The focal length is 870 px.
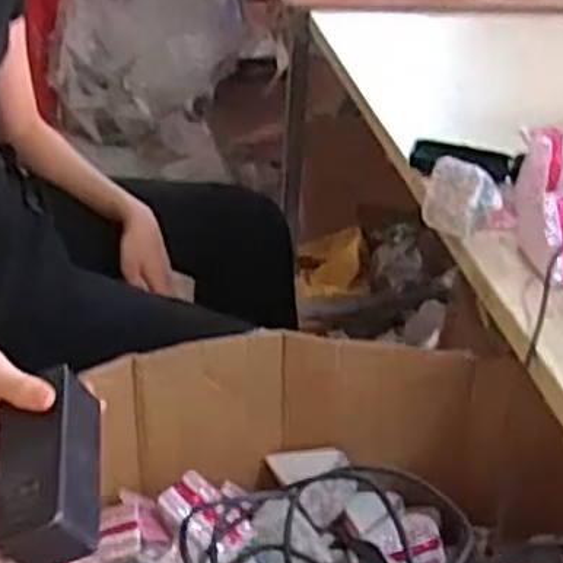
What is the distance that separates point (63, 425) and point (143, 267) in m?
0.58

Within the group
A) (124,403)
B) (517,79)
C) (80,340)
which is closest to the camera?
(124,403)

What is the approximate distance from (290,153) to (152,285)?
0.53m

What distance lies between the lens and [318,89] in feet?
6.16

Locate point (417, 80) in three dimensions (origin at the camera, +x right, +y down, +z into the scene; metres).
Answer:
(0.210, -0.306, 1.359)

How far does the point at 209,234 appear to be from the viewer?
4.624ft

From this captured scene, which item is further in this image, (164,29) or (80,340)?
(164,29)

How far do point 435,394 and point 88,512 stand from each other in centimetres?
38.3

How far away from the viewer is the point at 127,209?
44.82 inches

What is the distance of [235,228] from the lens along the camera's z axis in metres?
1.40

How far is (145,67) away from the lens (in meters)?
2.52

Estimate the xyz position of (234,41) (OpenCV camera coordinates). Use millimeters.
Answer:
(-146, -746, 2817)

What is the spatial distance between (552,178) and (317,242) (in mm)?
1138

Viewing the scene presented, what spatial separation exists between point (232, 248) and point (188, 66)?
1243 millimetres

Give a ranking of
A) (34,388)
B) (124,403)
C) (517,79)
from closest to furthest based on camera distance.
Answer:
1. (34,388)
2. (124,403)
3. (517,79)

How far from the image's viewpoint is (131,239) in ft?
3.74

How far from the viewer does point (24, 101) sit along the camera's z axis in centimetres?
114.2

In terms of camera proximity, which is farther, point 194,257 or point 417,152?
point 194,257

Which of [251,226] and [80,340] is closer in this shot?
[80,340]

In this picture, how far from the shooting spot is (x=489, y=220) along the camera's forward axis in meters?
0.85

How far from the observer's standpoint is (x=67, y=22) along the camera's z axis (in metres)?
2.54

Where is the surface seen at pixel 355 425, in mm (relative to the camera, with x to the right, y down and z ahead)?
(74, 145, 867)

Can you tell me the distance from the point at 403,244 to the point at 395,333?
248mm
